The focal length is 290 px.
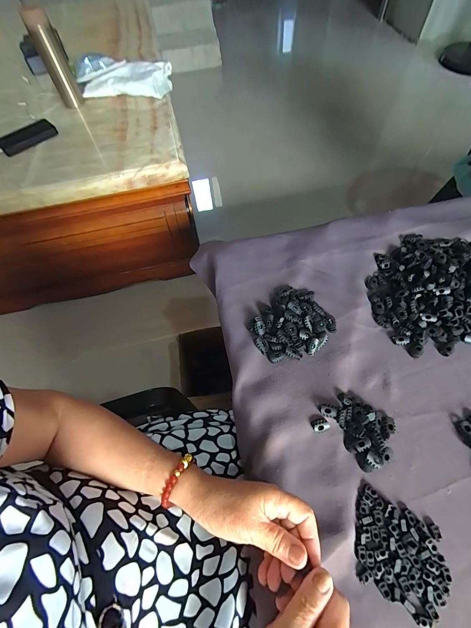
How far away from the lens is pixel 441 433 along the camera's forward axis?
38.2 cm

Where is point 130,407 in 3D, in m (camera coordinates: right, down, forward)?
(-0.162, 0.144, 0.441)

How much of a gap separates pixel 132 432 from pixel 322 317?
31.7 centimetres

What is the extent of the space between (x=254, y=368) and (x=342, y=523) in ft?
0.689

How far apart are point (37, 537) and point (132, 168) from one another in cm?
83.2

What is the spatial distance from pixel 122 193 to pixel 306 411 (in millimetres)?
764

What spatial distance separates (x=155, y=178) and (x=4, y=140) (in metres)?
0.474

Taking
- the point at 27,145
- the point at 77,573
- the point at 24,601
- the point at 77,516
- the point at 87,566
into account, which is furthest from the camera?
the point at 27,145

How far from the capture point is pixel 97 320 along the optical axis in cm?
130.6

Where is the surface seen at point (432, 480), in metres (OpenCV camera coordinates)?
(0.244, 0.206, 0.355)

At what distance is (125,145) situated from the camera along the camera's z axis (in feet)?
2.817

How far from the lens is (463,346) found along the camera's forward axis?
437mm

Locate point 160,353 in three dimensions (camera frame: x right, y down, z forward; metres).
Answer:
(-0.450, 0.241, 1.738)

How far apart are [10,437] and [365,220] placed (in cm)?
61.9

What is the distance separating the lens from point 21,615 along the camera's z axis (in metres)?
0.184

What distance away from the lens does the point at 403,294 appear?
0.470 meters

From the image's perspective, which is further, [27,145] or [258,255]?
[27,145]

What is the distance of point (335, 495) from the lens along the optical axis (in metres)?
0.345

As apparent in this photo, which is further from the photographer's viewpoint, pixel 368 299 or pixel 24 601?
pixel 368 299

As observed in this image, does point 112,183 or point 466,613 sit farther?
point 112,183

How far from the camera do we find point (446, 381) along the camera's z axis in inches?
16.35

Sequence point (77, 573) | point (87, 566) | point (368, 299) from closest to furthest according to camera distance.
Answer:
1. point (77, 573)
2. point (87, 566)
3. point (368, 299)

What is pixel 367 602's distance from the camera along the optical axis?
0.301 metres
